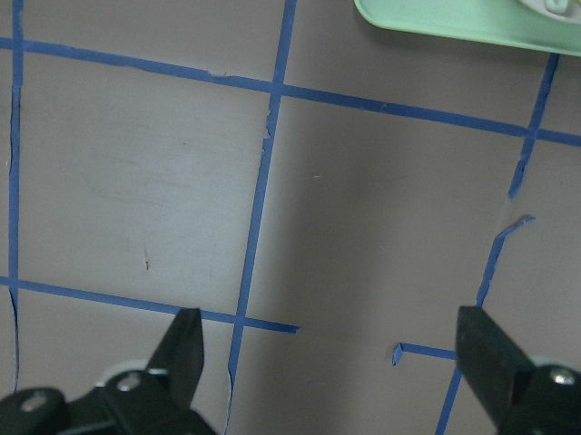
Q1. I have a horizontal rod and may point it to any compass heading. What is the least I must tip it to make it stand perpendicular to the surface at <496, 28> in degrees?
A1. 88

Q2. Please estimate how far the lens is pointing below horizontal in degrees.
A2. 76

